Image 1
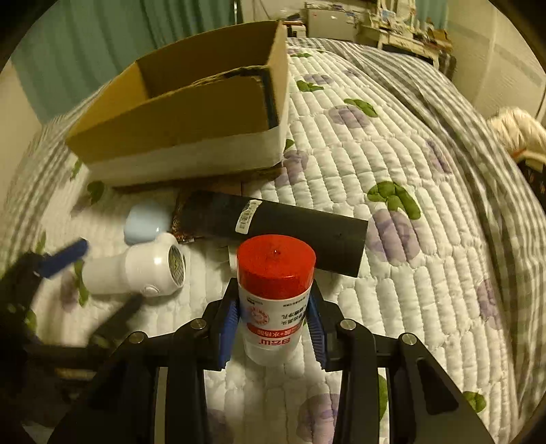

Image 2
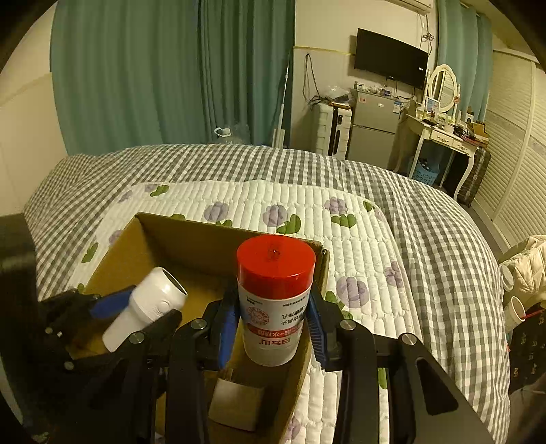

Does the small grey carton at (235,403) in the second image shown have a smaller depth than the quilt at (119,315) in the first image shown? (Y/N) N.
